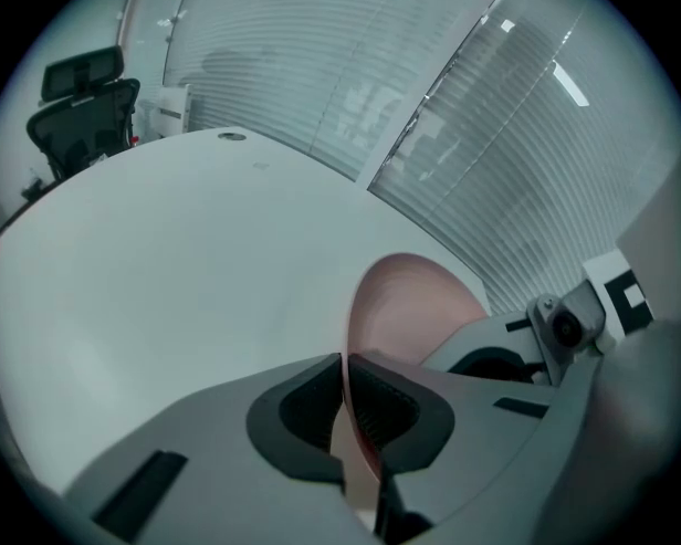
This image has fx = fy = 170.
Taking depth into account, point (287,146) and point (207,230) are 0.37 m apart.
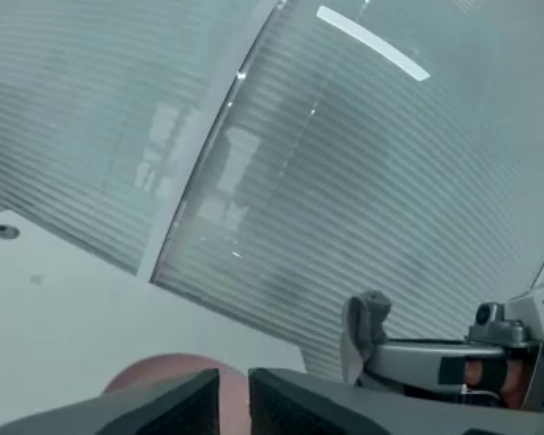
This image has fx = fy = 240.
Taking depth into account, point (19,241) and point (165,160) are 0.35 m apart.
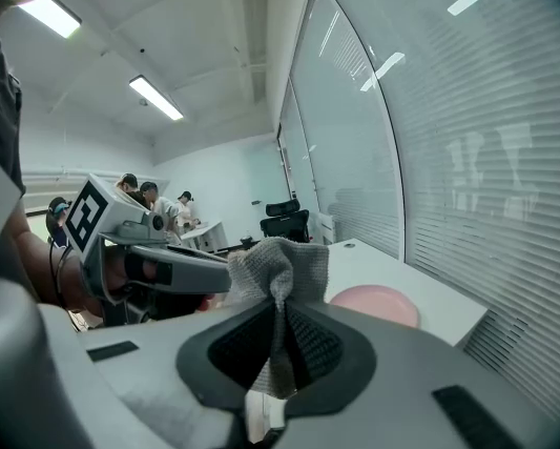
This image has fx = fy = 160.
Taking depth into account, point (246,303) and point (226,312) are 0.02 m apart.
